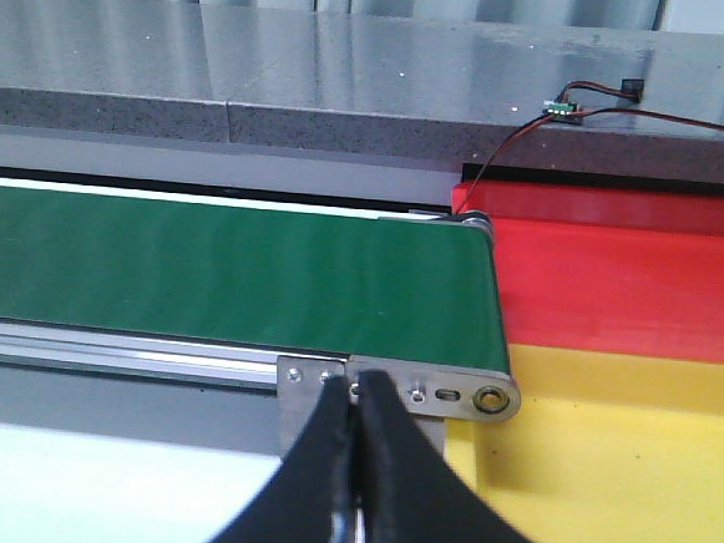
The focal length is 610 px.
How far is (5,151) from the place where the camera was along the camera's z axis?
61.9 cm

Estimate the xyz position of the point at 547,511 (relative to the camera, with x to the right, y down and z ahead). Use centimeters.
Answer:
(8.9, 11.5, 30.3)

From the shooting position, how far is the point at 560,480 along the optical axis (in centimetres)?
32.0

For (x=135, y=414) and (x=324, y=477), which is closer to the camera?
(x=324, y=477)

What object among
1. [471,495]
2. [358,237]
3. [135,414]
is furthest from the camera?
[358,237]

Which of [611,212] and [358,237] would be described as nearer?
[358,237]

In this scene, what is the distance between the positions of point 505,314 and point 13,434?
1.039ft

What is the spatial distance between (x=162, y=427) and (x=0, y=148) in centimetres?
43.5

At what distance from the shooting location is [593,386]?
37.0 cm

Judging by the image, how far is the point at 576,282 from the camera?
1.607 ft

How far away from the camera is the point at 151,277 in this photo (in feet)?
1.13

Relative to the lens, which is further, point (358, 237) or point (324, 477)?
point (358, 237)

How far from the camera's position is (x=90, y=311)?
0.31 meters

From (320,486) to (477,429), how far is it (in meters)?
0.24

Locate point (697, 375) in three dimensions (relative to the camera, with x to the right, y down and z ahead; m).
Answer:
(0.192, 0.060, 0.361)

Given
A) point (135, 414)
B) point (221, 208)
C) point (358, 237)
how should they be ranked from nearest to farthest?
point (135, 414)
point (358, 237)
point (221, 208)

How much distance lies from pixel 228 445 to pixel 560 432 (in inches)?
7.19

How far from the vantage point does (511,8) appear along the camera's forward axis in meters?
1.02

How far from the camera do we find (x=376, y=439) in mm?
89

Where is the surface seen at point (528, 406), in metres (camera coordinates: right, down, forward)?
(0.098, 0.079, 0.366)

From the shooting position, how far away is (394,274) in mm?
357

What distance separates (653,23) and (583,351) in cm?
85.7

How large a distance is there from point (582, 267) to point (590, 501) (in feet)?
0.80
